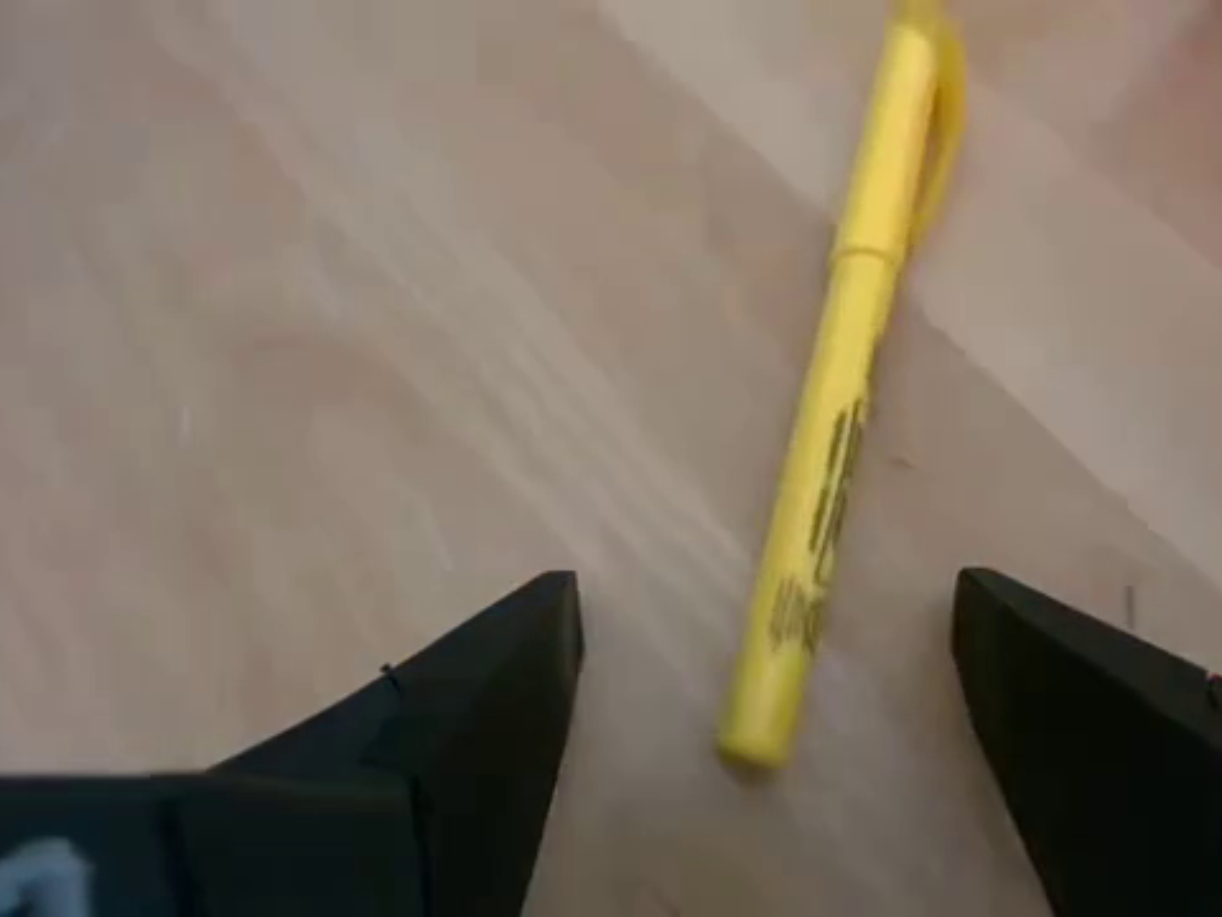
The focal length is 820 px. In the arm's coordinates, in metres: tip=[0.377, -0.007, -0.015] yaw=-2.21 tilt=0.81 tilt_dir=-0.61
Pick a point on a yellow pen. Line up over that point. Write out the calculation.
Yellow pen: at (841, 436)
Going straight down, the gripper lands at: (763, 599)
Error right in the picture ≈ 0.012 m
Error up in the picture ≈ 0.021 m
Picture right, in the arm's axes = (cos(yaw), sin(yaw)) = (cos(-2.21), sin(-2.21)) = (-0.597, -0.803)
Picture up, in the arm's axes = (-sin(yaw), cos(yaw)) = (0.803, -0.597)
Move = error right × picture right + error up × picture up = 0.012 × (-0.597, -0.803) + 0.021 × (0.803, -0.597) = (0.010, -0.022) m
Target = tip + move = (0.377, -0.007) + (0.010, -0.022) = (0.387, -0.029) m
Length of the move = √(0.010² + (-0.022)²) = 0.024 m
Already lined up (within 0.02 m)? 0.024 ≥ 0.02, so no
